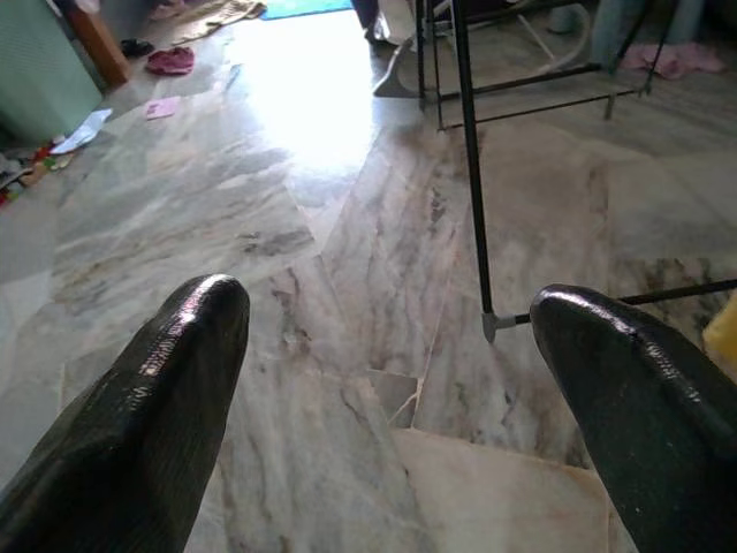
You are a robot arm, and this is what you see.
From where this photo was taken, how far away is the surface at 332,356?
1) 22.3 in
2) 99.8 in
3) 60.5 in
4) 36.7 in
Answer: 4)
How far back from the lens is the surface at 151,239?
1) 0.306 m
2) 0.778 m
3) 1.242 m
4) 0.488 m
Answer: 3)
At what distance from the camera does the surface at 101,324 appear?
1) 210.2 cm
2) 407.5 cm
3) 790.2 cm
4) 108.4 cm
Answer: 4)
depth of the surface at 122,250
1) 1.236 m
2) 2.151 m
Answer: 1)
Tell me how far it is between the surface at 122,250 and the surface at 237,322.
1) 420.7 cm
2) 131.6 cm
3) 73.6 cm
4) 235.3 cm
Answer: 2)
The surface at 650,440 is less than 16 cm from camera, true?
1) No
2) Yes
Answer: 2)
